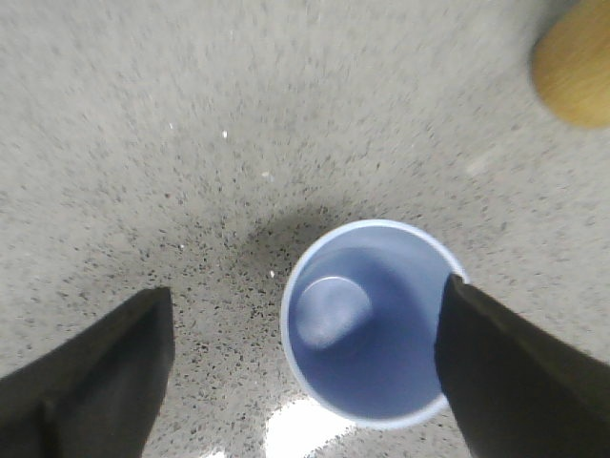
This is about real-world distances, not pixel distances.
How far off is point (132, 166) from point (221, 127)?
Roughly 59 mm
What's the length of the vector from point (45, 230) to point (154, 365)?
Roughly 212 mm
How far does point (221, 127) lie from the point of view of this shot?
Roughly 296 mm
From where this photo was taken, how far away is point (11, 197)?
Roughly 273 mm
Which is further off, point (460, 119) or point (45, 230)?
Point (460, 119)
